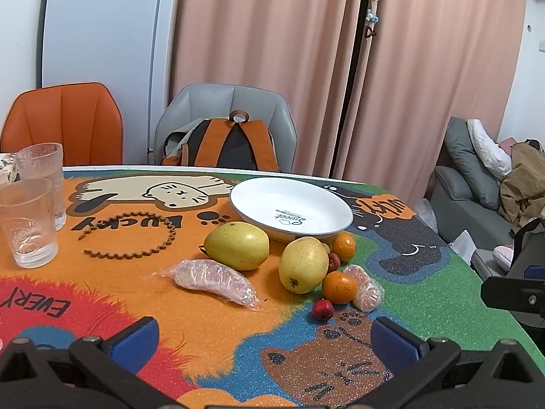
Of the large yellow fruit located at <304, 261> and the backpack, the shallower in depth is the large yellow fruit.
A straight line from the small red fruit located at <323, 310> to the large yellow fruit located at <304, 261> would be 6.0 cm long.
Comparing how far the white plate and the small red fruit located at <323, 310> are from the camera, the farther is the white plate.
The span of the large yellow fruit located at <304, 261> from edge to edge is 5.7 cm.
